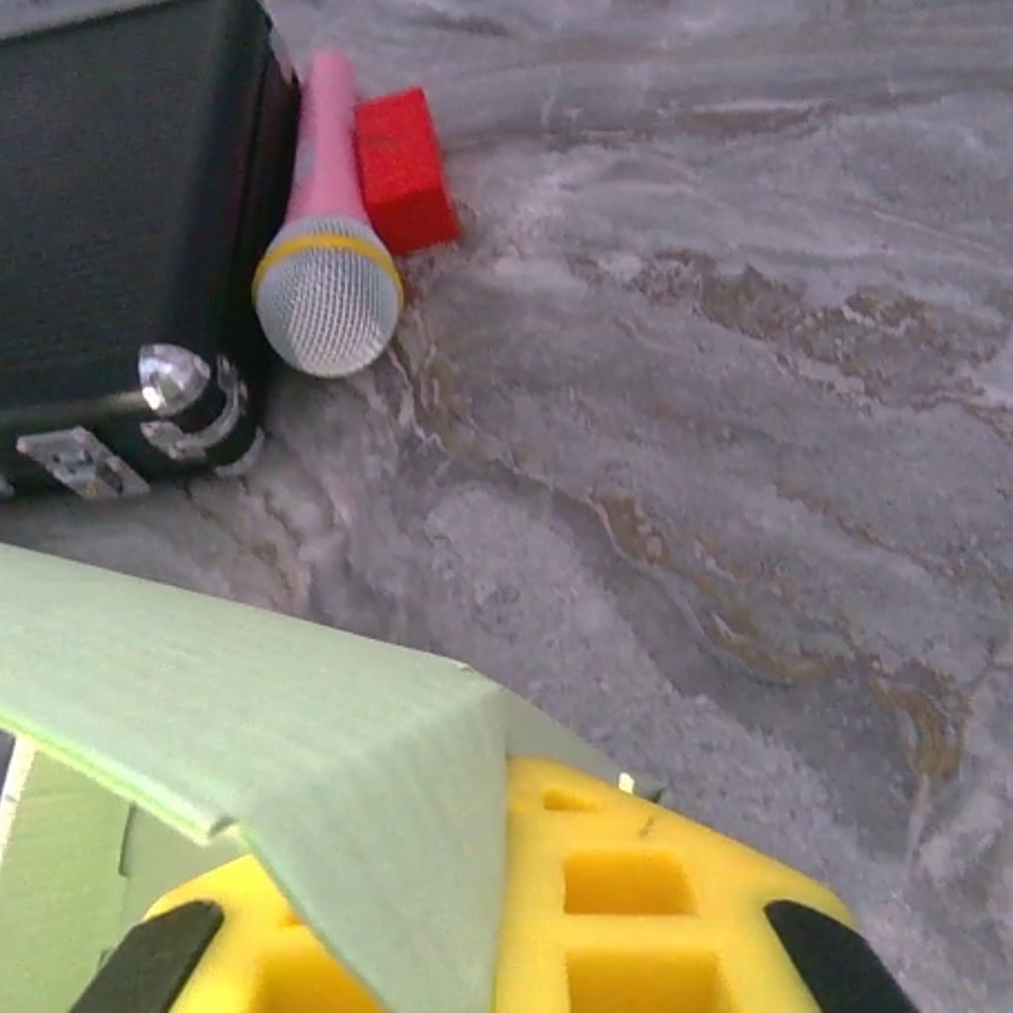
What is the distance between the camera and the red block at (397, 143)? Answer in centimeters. 33.5 centimeters, roughly.
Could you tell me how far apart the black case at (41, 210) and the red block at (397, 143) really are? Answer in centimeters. 13.1 centimeters or so.
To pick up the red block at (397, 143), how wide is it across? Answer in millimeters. About 31 millimeters across.
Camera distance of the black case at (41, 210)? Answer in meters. Around 0.305 meters.
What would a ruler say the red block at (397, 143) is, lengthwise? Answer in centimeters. Estimated 6.5 centimeters.
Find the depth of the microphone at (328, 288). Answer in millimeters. It's 285 millimeters away.
